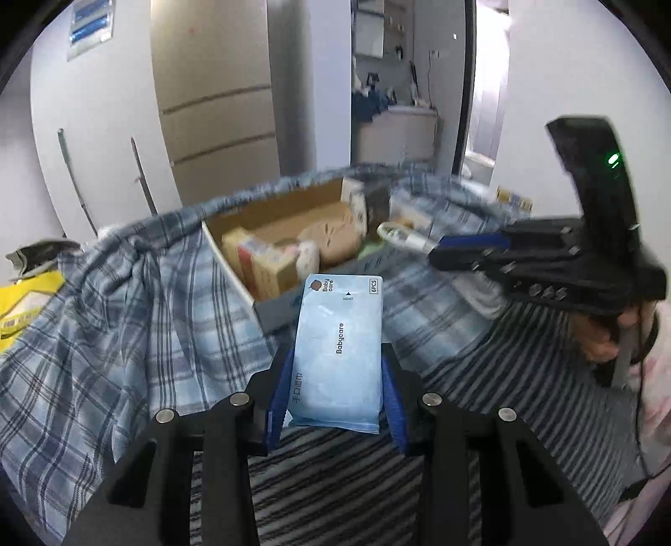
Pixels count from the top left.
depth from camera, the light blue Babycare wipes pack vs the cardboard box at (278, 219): closer
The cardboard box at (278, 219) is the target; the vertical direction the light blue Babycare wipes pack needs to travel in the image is up.
